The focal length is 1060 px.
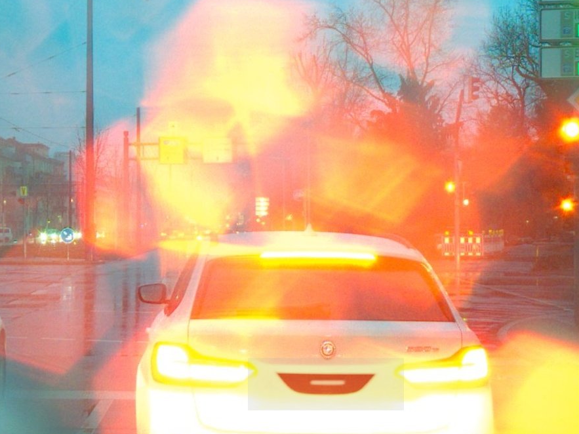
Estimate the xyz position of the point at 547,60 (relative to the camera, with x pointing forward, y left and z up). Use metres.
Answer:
(16.59, -3.98, 2.31)

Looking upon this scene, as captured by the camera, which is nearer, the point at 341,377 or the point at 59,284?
the point at 341,377

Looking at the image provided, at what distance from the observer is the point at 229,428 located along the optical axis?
15.7 feet

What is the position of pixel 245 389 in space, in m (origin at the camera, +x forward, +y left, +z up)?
(4.85, 0.20, -0.76)

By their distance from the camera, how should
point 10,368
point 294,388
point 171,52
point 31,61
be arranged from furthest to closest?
point 171,52 → point 31,61 → point 10,368 → point 294,388

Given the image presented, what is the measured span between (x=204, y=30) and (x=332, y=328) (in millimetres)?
64850

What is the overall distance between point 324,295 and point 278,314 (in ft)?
0.75

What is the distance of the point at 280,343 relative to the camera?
16.0 feet

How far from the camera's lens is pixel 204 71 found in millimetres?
68719

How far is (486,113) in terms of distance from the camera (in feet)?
55.4

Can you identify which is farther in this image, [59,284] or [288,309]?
[59,284]

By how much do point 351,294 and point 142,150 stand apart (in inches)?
2547

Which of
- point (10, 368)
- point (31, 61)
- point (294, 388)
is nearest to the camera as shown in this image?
point (294, 388)

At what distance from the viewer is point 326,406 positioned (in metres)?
4.85

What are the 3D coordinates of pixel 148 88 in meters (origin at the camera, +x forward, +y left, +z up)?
(68.48, 9.15, 7.98)

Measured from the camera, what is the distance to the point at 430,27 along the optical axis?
16878 millimetres

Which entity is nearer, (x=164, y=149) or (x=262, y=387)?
(x=262, y=387)

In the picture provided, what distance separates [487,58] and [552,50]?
0.99 metres

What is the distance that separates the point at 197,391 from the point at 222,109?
6491cm

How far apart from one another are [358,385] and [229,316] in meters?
0.66

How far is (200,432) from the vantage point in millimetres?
4757

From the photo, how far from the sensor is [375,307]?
4.92 metres

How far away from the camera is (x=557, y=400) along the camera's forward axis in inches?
191
